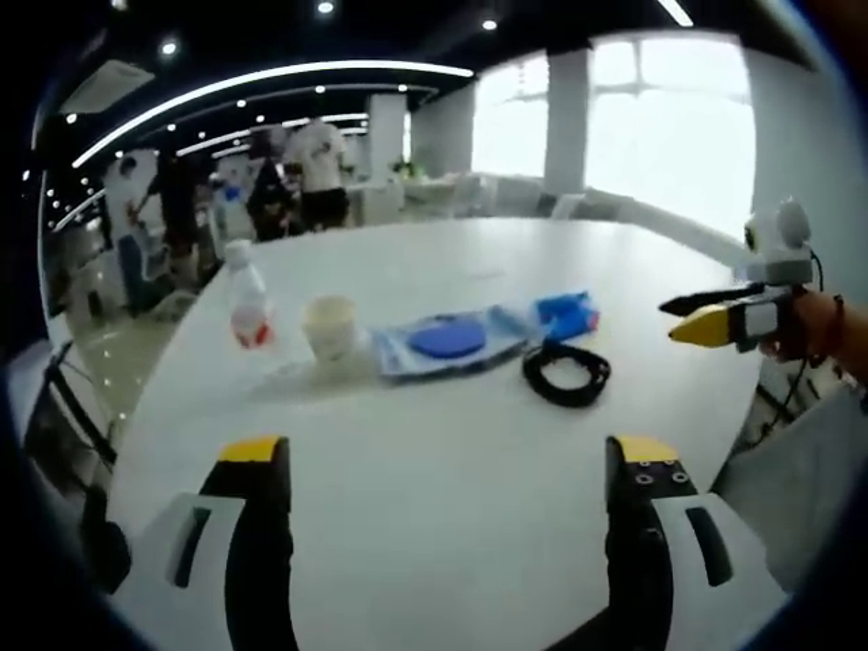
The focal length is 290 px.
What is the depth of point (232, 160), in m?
3.871
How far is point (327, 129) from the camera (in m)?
2.003
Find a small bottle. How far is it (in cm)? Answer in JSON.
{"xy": [251, 308], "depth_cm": 25.1}
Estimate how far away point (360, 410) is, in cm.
28.8
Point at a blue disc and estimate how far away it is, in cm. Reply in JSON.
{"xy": [450, 338], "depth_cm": 39.1}
